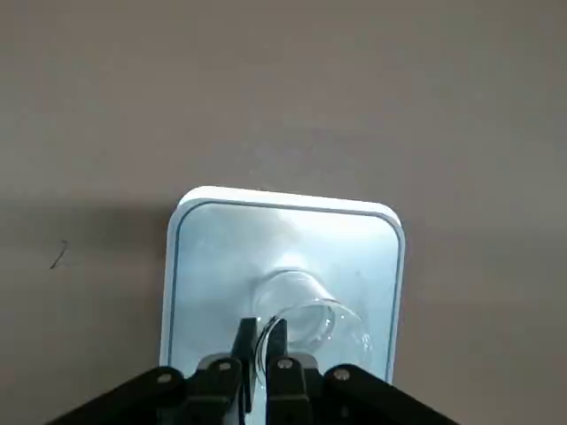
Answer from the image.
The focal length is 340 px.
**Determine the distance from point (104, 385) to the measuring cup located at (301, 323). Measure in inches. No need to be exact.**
6 in.

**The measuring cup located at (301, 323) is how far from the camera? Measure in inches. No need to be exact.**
8 in.

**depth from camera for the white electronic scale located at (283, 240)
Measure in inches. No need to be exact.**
8 in.

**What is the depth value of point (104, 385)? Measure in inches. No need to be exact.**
9 in.

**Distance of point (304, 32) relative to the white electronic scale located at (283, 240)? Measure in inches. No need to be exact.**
6 in.

